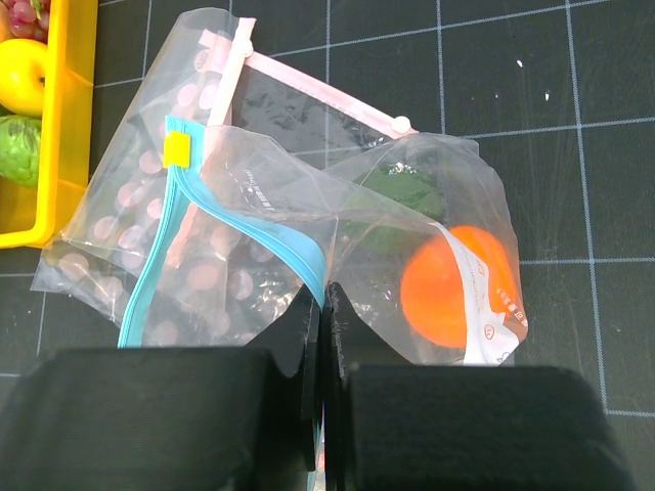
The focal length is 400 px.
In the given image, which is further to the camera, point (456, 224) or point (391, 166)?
point (391, 166)

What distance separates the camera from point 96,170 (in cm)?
39.8

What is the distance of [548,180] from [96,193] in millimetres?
410

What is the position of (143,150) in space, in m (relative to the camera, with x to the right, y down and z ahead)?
(-0.190, -0.096, 0.408)

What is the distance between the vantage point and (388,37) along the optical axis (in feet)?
1.212

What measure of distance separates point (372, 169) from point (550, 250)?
0.155m

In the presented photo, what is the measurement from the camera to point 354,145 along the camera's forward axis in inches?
14.21

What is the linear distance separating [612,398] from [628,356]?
32 mm

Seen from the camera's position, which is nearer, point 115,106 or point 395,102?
point 395,102

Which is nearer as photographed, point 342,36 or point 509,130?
point 509,130

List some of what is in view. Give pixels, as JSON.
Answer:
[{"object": "zipper", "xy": [299, 254]}]

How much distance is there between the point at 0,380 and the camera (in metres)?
0.422

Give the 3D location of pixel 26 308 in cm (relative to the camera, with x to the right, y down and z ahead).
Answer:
(-32.8, 6.9, 42.9)

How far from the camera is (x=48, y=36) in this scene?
409 mm

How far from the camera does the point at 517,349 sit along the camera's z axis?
302 mm

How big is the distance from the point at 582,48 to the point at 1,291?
2.038ft

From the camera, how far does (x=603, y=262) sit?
0.974 feet

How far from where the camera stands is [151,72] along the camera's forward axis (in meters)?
0.419
